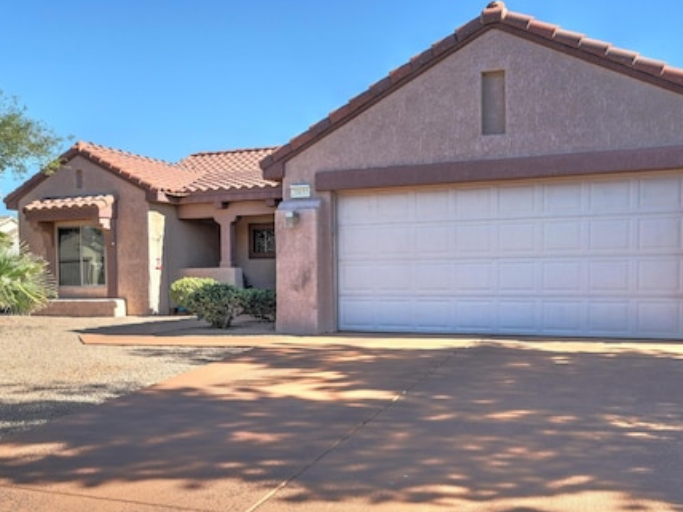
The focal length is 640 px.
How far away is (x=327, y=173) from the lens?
11.4 meters

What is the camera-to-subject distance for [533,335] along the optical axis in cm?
1038

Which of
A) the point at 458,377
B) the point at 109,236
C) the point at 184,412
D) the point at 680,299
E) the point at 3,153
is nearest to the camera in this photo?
the point at 184,412

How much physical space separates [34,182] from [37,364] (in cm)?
1108

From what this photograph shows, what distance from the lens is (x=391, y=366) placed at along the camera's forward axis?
8.14 m

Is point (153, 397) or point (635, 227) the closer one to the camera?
point (153, 397)

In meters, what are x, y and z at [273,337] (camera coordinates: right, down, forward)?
(-1.18, 1.41, 11.15)

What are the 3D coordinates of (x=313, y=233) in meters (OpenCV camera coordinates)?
(-0.50, -0.40, 11.36)

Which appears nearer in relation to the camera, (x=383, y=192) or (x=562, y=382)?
(x=562, y=382)

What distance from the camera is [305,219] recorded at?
37.5ft

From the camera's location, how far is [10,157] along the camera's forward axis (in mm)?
13708

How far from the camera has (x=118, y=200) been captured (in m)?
17.3

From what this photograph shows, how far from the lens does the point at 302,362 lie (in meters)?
8.55

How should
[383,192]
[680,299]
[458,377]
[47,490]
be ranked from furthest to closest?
[383,192] > [680,299] > [458,377] > [47,490]

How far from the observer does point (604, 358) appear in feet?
27.4

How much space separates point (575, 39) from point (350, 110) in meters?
3.80

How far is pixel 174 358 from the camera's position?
926 centimetres

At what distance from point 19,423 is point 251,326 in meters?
7.28

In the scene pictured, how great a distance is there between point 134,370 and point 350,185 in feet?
16.0

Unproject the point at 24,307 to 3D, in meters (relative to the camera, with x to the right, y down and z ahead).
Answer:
(-4.18, 0.67, 8.44)

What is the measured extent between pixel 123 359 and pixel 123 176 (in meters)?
9.15

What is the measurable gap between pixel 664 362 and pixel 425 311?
4.13 m

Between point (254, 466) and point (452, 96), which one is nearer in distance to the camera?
point (254, 466)
